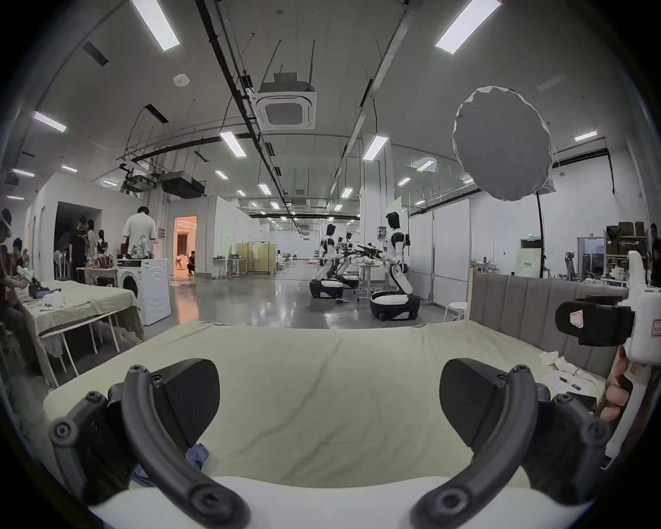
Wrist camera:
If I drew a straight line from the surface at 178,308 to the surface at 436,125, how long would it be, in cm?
About 831.5 cm
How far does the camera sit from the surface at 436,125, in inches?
About 184.1 in
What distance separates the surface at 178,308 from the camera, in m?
About 2.723 m
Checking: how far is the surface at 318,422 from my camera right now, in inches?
About 16.2 in
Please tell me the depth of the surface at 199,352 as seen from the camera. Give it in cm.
About 70.5 cm
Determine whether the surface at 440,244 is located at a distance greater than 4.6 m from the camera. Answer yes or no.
No
